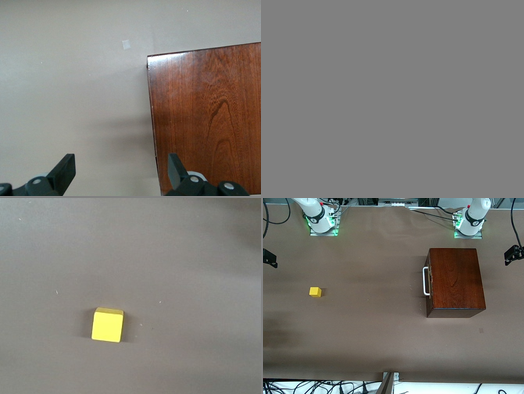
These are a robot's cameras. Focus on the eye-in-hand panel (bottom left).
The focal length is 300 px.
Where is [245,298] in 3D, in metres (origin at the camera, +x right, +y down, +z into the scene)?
(0.214, 0.005, 0.564)

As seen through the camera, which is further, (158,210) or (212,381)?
(212,381)

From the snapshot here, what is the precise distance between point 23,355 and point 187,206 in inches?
16.16

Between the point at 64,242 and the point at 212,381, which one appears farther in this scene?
the point at 212,381

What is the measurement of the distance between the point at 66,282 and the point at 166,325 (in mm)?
201

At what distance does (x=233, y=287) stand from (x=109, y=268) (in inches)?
9.10

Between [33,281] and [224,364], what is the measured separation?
0.393 meters

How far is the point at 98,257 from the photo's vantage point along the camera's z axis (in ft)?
1.803

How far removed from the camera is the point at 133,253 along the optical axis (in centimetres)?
55.0

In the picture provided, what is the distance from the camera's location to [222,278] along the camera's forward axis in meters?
0.558

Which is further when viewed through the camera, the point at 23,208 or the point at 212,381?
the point at 212,381

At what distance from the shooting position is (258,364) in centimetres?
58.1

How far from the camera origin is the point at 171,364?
579 mm

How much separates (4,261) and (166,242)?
0.293 meters

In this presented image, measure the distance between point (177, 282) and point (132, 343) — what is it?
0.464 ft

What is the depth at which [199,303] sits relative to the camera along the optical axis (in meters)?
0.564

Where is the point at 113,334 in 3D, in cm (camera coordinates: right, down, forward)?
(-3.0, 6.6, 51.3)

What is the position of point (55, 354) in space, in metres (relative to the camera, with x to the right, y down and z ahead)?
(-0.143, 0.113, 0.573)

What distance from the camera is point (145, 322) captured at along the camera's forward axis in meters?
0.567

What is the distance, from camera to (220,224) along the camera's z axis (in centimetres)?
54.5

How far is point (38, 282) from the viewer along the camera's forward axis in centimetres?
55.4
